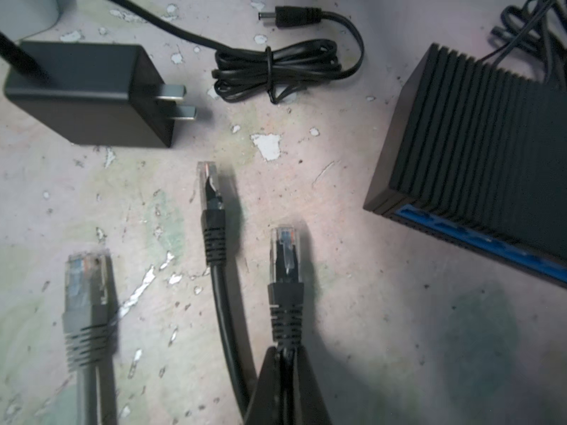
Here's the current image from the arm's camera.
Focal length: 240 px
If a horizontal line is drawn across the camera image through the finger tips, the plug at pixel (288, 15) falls above it.
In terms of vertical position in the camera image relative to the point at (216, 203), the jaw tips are further down.
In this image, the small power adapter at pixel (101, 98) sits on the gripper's left.
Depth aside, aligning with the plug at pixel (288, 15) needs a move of 0 inches to the right and 5 inches up.
